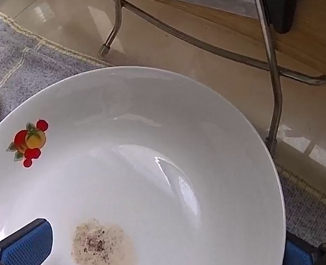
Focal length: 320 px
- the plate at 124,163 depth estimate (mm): 180
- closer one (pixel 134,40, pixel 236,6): pixel 236,6
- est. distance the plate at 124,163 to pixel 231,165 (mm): 62
